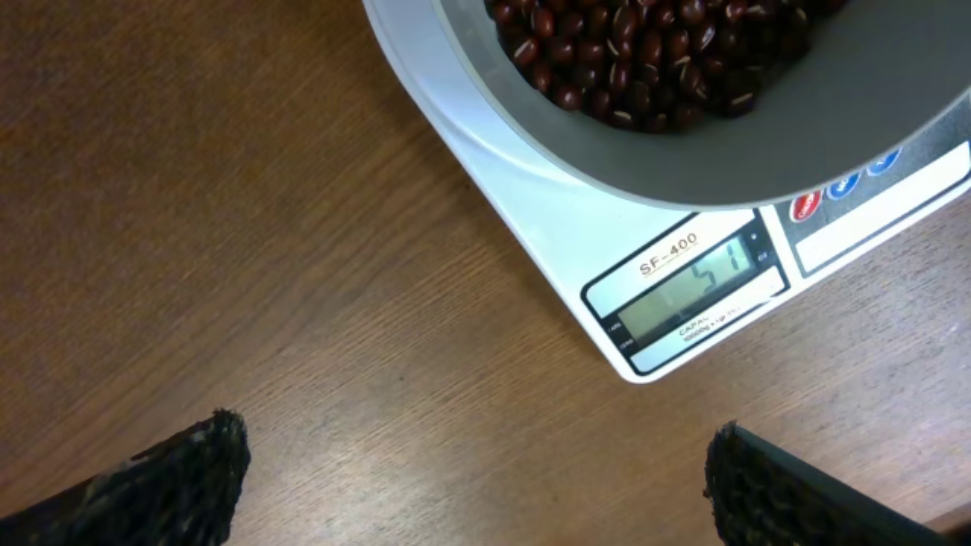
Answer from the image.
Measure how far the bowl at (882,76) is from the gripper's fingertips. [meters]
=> 0.116 m
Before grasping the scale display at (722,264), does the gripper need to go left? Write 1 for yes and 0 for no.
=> 0
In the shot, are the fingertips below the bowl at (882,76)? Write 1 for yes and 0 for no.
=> 1
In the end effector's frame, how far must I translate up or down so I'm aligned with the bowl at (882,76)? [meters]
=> up 0.064 m
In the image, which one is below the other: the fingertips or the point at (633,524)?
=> the point at (633,524)
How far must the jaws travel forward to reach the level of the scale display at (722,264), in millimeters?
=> 94 mm
